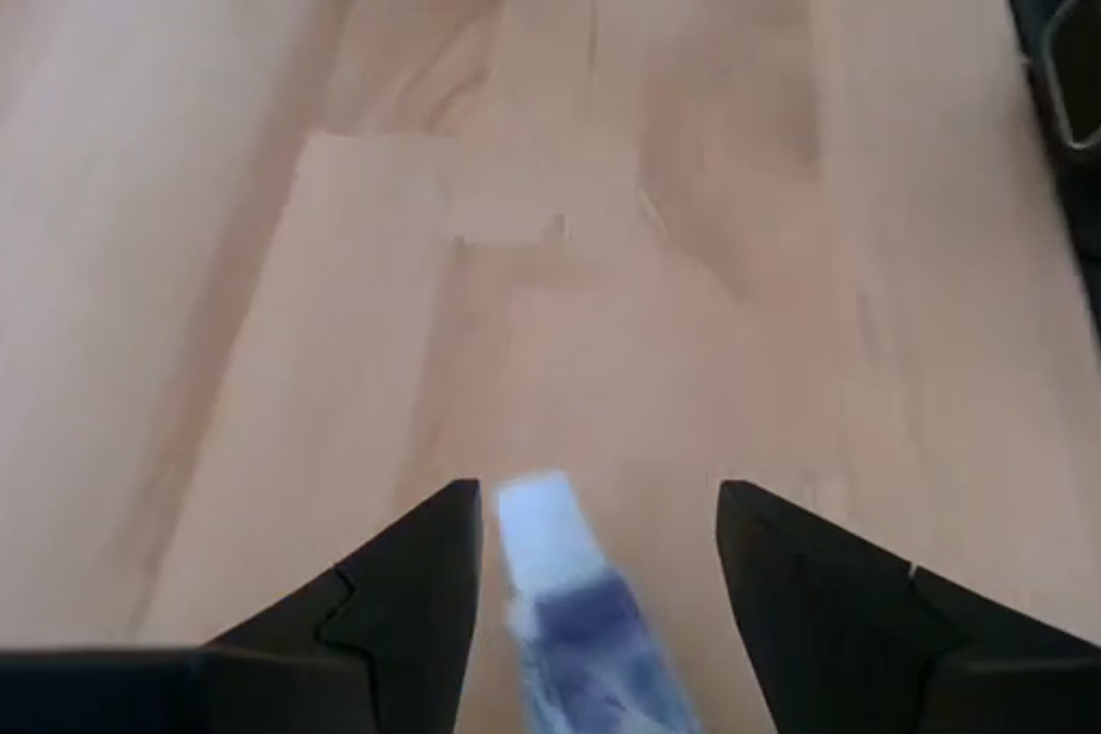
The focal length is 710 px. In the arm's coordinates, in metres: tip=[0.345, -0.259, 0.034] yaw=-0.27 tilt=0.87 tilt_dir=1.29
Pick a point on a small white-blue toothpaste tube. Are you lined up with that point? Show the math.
Small white-blue toothpaste tube: pixel (613, 724)
Going straight down, the gripper lands at: (596, 557)
Gap right in the picture ≈ 0.001 m
Gap up in the picture ≈ -0.028 m
Picture right, in the arm's axes = (cos(yaw), sin(yaw)) = (cos(-0.27), sin(-0.27)) = (0.964, -0.267)
Picture up, in the arm's axes = (-sin(yaw), cos(yaw)) = (0.267, 0.964)
Move = gap right · picture right + gap up · picture up = 0.001 · (0.964, -0.267) + (-0.028) · (0.267, 0.964) = (-0.007, -0.027) m
Goal = tip + move = (0.345, -0.259) + (-0.007, -0.027) = (0.338, -0.286) m
Distance to move = √((-0.007)² + (-0.027)²) = 0.028 m
Lined up (within 0.02 m)? 0.028 ≥ 0.02, so no
